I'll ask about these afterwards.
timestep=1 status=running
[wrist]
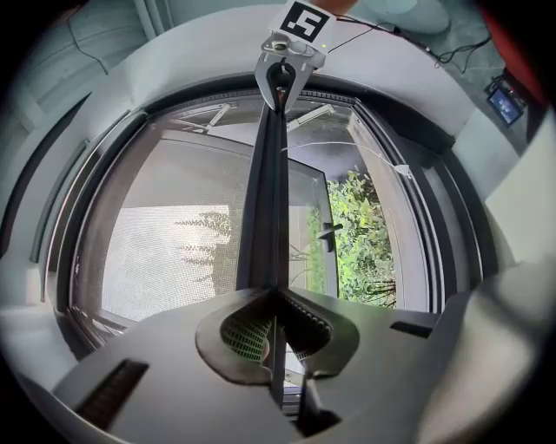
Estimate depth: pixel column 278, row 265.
0.121 metres.
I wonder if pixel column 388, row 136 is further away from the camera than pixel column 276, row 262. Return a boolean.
True
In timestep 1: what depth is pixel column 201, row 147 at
The camera is 0.447 metres from pixel column 201, row 147.
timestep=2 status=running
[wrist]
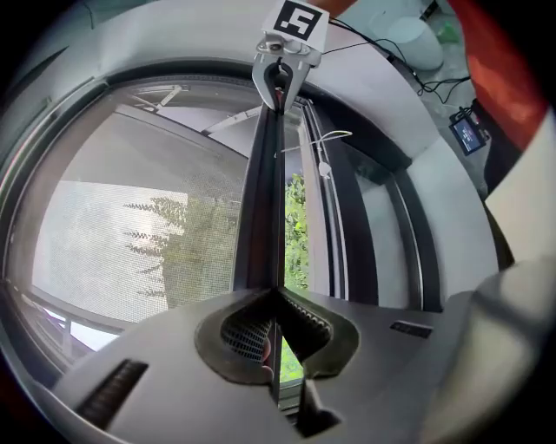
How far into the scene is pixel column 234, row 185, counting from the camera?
Depth: 0.518 metres.
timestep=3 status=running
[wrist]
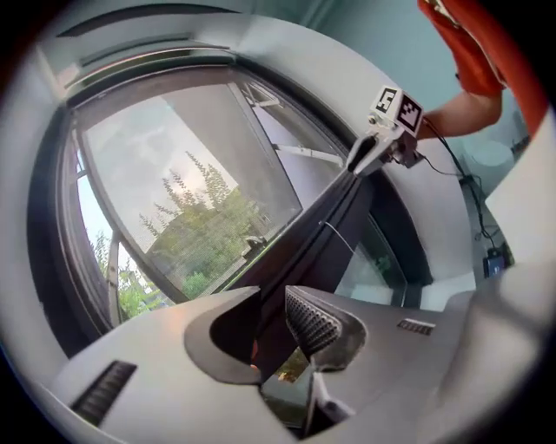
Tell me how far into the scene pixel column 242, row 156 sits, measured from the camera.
0.519 metres or so.
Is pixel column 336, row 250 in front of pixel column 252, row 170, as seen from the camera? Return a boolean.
True
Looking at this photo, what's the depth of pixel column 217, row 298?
Approximately 0.067 metres.
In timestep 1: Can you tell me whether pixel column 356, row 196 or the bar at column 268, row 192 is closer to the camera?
It's the bar at column 268, row 192.
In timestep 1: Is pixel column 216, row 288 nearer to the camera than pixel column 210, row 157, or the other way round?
Pixel column 216, row 288 is nearer the lens.
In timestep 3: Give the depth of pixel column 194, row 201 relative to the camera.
That's 0.406 metres.
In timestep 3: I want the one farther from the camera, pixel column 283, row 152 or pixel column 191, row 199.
It would be pixel column 283, row 152.
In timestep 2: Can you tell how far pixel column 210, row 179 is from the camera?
I'd estimate 0.464 metres.
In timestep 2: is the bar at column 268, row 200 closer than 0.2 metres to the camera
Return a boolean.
True
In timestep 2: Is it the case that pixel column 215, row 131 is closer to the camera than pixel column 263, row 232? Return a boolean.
False
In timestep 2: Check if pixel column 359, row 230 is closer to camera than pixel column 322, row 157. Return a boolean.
True
